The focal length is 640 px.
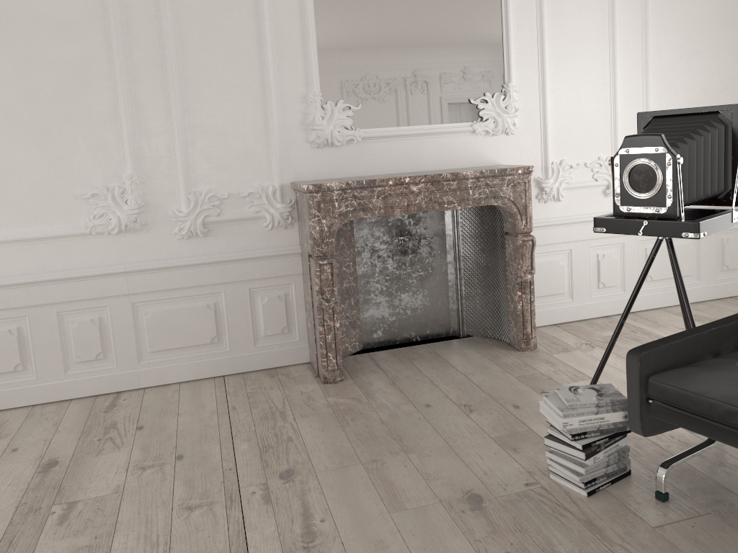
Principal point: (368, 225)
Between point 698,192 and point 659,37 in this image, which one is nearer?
point 698,192

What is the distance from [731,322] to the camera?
8.97ft

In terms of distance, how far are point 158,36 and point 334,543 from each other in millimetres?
3034

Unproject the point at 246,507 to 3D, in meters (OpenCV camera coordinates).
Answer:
(-0.50, 1.16, 2.63)

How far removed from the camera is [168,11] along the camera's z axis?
3.88 metres

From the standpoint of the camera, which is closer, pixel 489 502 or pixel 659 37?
pixel 489 502

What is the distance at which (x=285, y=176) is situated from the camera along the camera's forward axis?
13.8ft

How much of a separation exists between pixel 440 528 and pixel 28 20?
3498 mm

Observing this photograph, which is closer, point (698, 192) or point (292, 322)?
point (698, 192)

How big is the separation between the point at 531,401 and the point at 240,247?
2.03 metres

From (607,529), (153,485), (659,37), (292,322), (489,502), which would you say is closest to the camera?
(607,529)

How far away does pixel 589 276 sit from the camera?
487 cm

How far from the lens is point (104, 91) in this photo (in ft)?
12.6

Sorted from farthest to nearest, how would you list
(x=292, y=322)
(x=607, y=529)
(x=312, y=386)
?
1. (x=292, y=322)
2. (x=312, y=386)
3. (x=607, y=529)

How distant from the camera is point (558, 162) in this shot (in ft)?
15.5

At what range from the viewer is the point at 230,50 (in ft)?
13.2

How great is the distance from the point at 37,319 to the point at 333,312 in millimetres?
1801

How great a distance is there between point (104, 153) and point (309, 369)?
1886mm

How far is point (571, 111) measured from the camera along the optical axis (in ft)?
15.4

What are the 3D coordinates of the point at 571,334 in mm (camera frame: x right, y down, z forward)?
(1458, 783, 4577)

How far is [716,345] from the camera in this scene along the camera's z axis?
8.78 feet

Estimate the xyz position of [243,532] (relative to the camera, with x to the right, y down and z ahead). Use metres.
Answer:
(-0.49, 1.18, 2.46)

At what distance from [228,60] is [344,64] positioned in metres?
0.76
